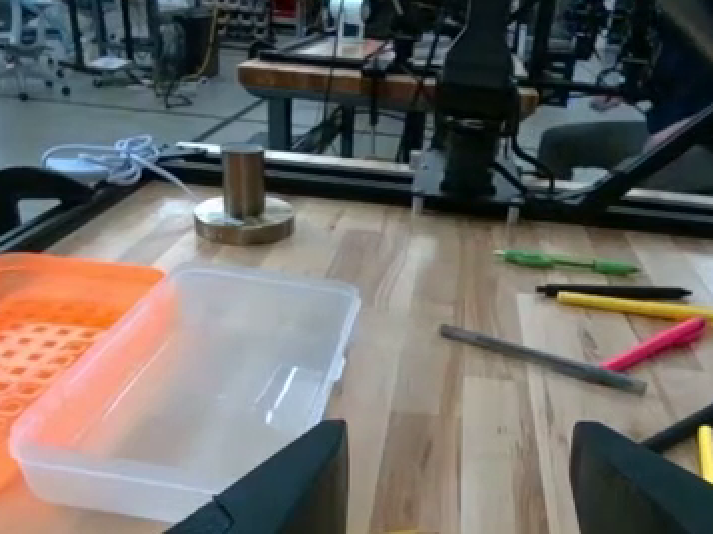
depth to the box at (197, 387): 396 mm
side shift to align with the box at (197, 387): Left: 142 mm
